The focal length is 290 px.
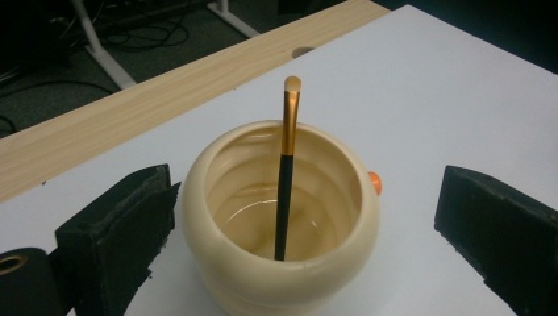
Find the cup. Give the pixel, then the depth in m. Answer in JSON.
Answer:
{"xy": [217, 262], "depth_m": 0.124}

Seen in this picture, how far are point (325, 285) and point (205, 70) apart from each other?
32.9 cm

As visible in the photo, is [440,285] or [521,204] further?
[440,285]

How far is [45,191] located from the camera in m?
0.232

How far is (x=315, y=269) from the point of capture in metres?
0.123

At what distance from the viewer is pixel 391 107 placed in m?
0.341

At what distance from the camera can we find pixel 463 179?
0.265 ft

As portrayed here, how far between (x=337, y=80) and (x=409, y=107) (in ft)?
0.306

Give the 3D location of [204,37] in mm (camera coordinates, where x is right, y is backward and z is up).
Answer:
(-446, -1702, 722)

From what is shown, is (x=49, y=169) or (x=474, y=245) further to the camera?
(x=49, y=169)

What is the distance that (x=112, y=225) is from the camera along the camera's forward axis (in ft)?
0.199

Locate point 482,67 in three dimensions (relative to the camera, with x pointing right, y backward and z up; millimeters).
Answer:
(295, -411, 131)

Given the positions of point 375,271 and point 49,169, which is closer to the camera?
point 375,271

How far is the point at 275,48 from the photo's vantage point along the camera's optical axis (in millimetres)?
429

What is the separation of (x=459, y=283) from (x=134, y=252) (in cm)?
24.6

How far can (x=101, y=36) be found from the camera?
5.273 feet

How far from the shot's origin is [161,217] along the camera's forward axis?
0.080 meters

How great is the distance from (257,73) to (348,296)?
292mm
